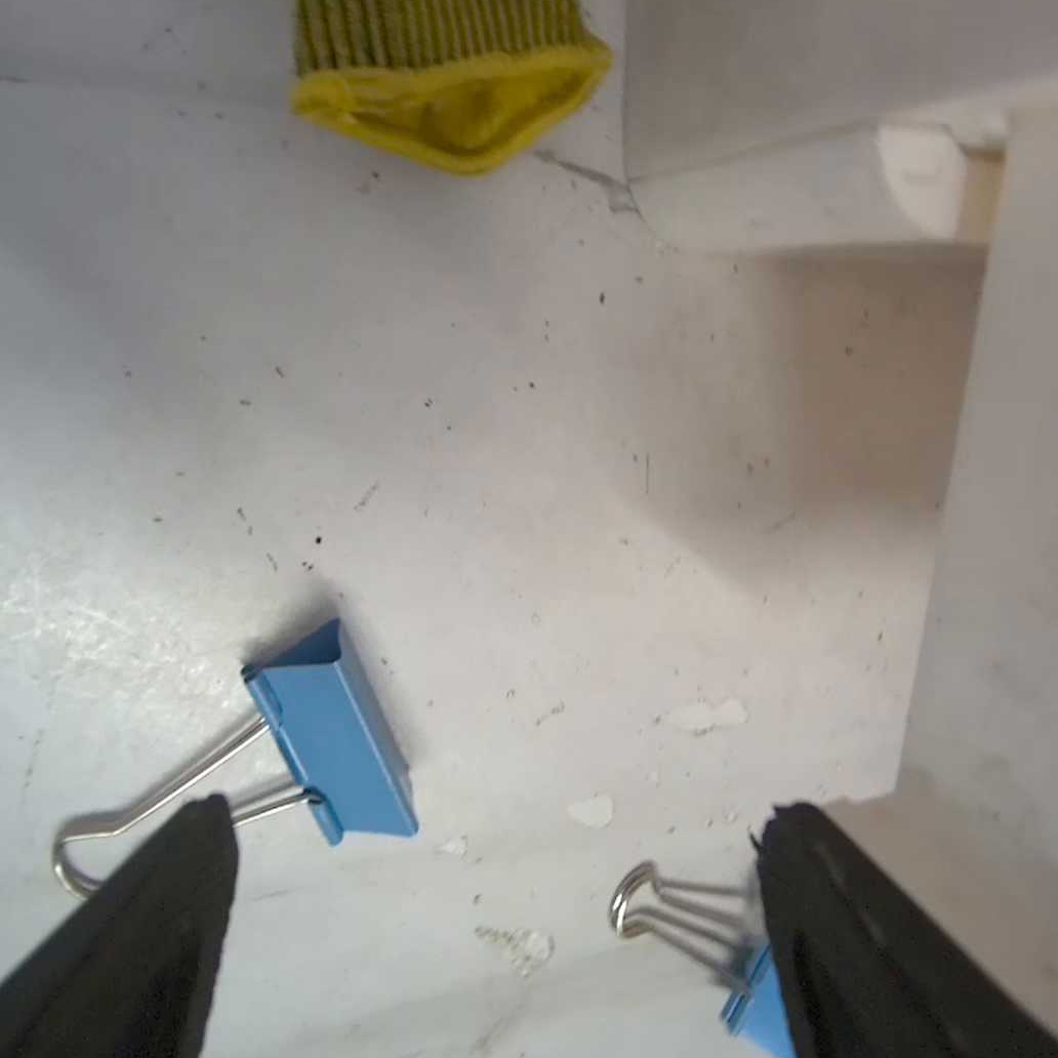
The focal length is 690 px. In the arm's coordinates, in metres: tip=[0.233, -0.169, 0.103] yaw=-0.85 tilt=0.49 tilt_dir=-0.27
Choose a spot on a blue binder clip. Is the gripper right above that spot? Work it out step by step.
Blue binder clip: at (323, 719)
Going straight down, the gripper lands at: (366, 591)
Offset right in the picture: about -0.014 m
Offset up in the picture: about -0.025 m
Picture right, in the arm's axes = (cos(yaw), sin(yaw)) = (cos(-0.85), sin(-0.85)) = (0.660, -0.751)
Picture up, in the arm's axes = (-sin(yaw), cos(yaw)) = (0.751, 0.660)
Move = offset right * picture right + offset up * picture up = -0.014 * (0.660, -0.751) + (-0.025) * (0.751, 0.660) = (-0.028, -0.006) m
Goal = tip + move = (0.233, -0.169) + (-0.028, -0.006) = (0.205, -0.175) m
Length of the move = sqrt((-0.028)^2 + (-0.006)^2) = 0.029 m
Lined up (within 0.02 m)? 0.029 >= 0.02, so no
